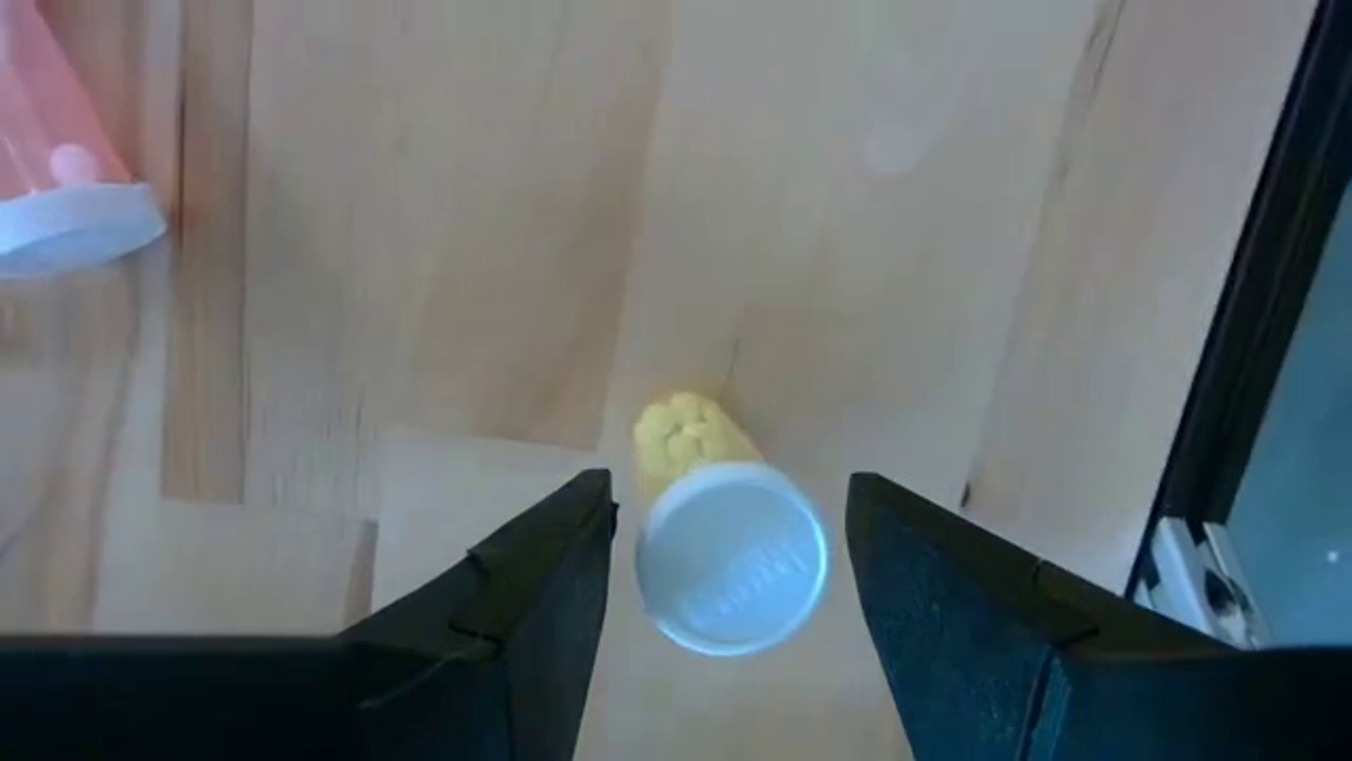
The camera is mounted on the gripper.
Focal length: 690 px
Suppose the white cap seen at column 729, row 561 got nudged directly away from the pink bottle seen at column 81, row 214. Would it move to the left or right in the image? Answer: right
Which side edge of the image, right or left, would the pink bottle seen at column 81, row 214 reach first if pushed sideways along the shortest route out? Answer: left
